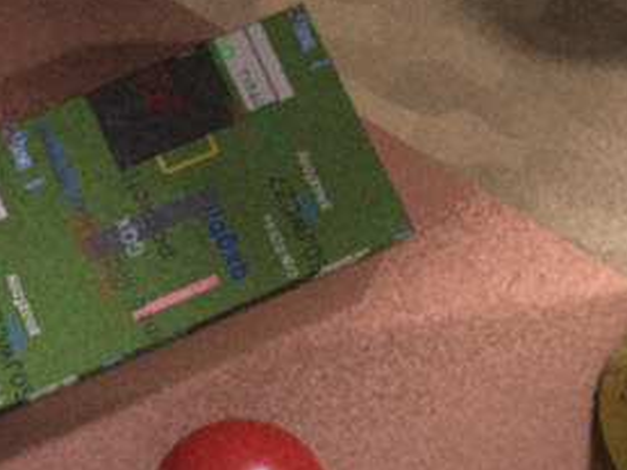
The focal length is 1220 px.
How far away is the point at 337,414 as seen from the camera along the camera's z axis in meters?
0.45

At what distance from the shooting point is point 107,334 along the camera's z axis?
40.5 centimetres

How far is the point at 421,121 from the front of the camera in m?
0.48

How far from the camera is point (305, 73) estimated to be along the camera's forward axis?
0.43 m

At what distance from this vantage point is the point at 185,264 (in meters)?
0.41

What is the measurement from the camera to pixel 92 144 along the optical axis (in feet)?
1.36
